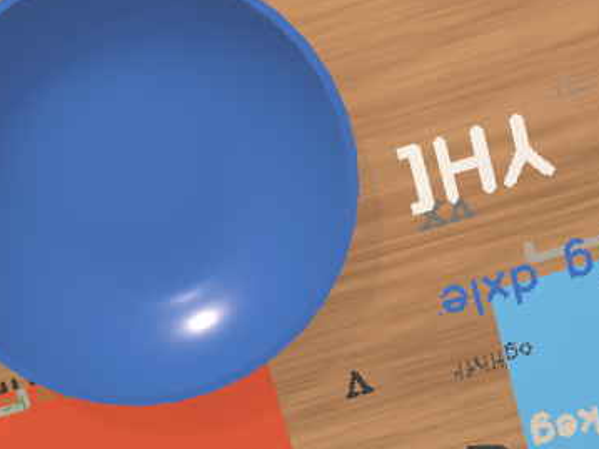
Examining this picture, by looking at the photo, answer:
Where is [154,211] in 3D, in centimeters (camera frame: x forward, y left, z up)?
(28.9, 4.7, 0.4)

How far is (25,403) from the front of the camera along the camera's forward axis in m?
0.300

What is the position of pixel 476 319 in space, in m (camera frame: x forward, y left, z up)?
(0.316, -0.058, -0.032)

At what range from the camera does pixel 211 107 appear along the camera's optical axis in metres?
0.285

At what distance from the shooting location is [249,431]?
313mm

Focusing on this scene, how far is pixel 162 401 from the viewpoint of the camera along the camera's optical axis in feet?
0.898

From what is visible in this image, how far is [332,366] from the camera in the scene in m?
0.312

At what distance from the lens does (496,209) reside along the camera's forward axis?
0.309 m

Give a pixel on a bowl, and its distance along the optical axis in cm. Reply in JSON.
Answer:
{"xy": [132, 182], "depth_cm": 28.6}

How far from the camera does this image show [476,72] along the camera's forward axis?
0.299 m

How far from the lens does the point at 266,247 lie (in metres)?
0.290
